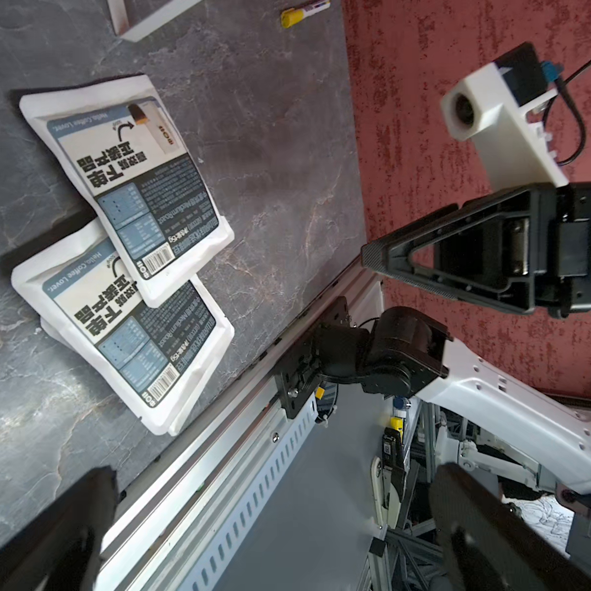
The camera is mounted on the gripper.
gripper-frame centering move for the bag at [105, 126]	10.0 centimeters left and 8.2 centimeters up.
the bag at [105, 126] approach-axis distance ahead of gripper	15.6 centimeters.
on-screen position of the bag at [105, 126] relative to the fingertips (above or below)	Above.
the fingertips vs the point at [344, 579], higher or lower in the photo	Higher.
